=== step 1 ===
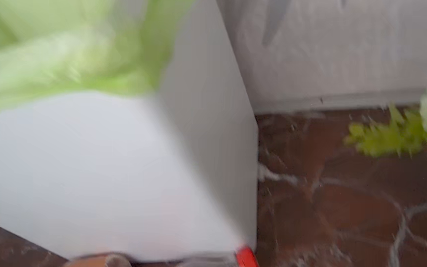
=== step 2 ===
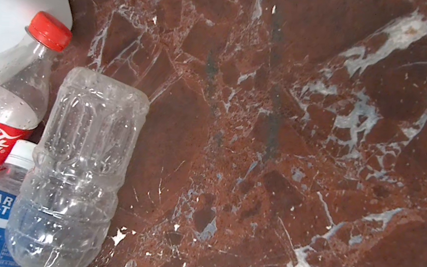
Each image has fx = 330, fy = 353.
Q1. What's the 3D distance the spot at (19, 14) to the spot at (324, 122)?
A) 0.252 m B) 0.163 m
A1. A) 0.252 m

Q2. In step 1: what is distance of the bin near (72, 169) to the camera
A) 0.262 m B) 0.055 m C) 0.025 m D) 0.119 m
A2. A) 0.262 m

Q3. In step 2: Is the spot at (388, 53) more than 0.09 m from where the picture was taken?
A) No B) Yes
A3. B) Yes

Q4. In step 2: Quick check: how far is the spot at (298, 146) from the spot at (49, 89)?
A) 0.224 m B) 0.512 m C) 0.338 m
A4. A) 0.224 m

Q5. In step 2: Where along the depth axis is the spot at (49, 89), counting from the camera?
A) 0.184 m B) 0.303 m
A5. B) 0.303 m

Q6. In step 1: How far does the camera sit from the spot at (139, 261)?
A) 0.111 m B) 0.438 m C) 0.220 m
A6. B) 0.438 m

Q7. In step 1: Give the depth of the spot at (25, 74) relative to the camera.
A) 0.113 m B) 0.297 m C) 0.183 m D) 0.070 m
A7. C) 0.183 m

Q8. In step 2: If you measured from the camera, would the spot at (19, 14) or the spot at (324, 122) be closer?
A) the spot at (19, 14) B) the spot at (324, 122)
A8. B) the spot at (324, 122)

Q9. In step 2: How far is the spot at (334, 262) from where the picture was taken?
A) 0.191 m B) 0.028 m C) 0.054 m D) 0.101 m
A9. A) 0.191 m

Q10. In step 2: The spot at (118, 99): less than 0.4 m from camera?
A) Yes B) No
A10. A) Yes

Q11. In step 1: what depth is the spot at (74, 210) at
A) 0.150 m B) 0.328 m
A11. B) 0.328 m

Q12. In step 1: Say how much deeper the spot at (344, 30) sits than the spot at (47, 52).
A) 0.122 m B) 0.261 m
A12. B) 0.261 m

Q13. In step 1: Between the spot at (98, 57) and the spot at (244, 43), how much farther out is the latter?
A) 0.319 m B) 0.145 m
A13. A) 0.319 m

